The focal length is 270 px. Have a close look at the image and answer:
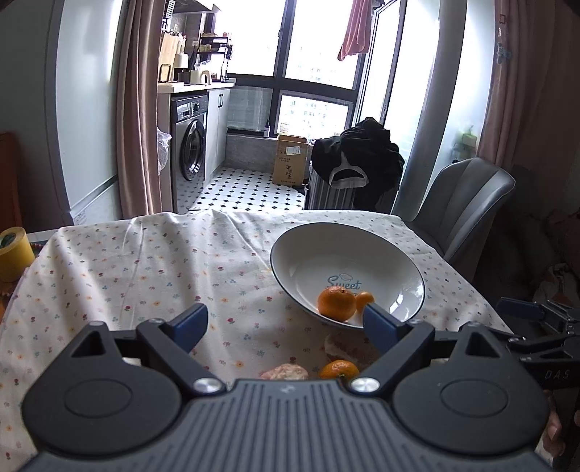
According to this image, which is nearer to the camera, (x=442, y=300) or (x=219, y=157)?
(x=442, y=300)

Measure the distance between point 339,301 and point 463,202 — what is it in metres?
1.028

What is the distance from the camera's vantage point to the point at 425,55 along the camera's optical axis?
1.100m

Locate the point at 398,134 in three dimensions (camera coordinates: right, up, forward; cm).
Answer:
(72.3, 69.1, 153.2)

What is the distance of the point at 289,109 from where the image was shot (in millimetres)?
2555

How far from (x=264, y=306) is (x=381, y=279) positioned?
174mm

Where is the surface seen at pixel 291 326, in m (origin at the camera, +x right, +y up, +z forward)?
(0.006, -0.092, 0.284)

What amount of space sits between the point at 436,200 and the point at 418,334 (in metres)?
1.269

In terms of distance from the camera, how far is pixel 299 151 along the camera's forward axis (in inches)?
92.24

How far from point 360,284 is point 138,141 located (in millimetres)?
1027

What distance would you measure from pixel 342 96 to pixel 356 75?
271 millimetres

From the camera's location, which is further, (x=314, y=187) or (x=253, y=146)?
(x=253, y=146)

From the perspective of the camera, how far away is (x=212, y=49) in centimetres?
205.5

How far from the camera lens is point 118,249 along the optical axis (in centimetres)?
34.1

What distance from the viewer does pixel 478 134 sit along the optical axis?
3.246ft

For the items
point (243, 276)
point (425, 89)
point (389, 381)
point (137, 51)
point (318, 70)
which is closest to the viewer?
point (389, 381)

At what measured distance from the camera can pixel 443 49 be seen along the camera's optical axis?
2.774 feet

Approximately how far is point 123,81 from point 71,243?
31.62 inches

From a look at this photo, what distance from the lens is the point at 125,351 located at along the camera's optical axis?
0.262 feet

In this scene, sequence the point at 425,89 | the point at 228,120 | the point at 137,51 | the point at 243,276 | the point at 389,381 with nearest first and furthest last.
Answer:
the point at 389,381
the point at 243,276
the point at 137,51
the point at 425,89
the point at 228,120

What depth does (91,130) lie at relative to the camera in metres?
0.704

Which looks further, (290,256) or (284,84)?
(284,84)

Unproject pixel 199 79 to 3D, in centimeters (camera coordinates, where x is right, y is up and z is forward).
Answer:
(-60.3, 113.9, 156.9)
